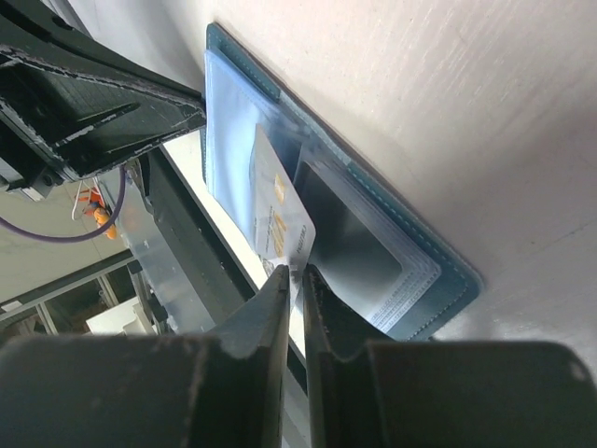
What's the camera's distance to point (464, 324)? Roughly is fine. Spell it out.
five inches

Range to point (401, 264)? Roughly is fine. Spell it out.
five inches

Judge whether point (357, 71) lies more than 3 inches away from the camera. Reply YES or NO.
YES

